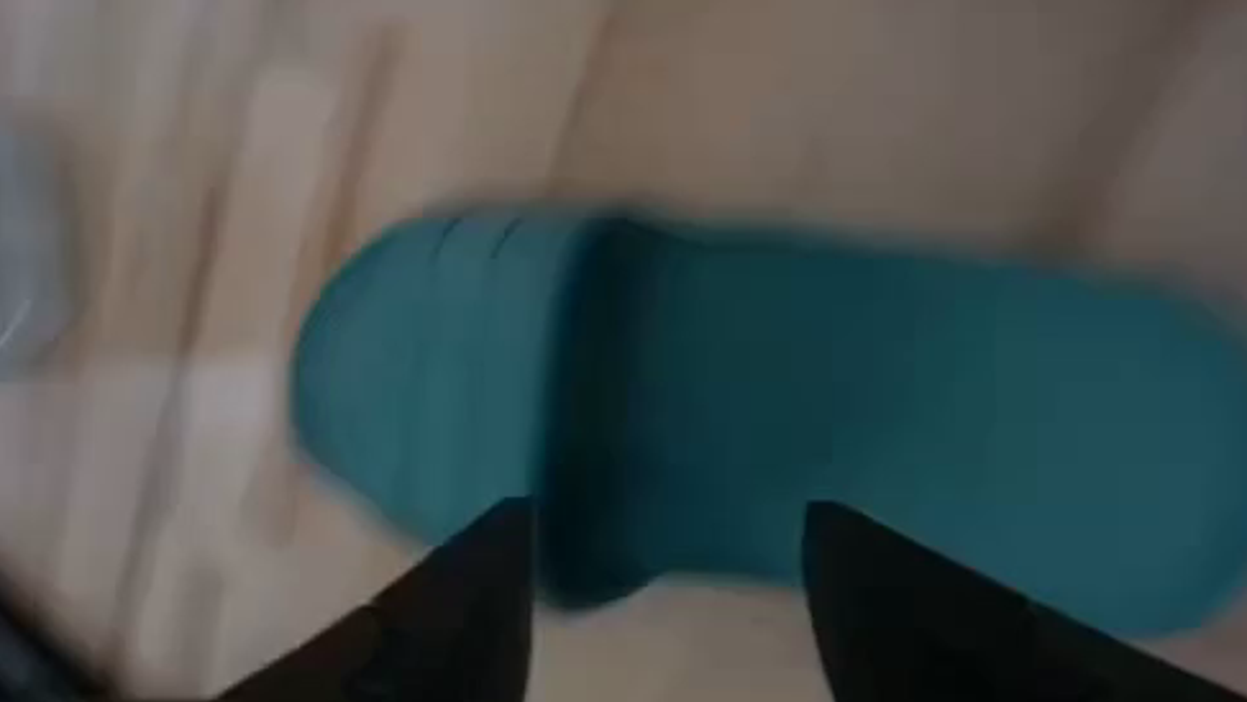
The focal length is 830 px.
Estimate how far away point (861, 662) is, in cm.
8.6
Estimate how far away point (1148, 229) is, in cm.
18.6
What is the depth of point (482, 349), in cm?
20.7
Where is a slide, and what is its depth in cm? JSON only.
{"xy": [923, 418], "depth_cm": 19.3}
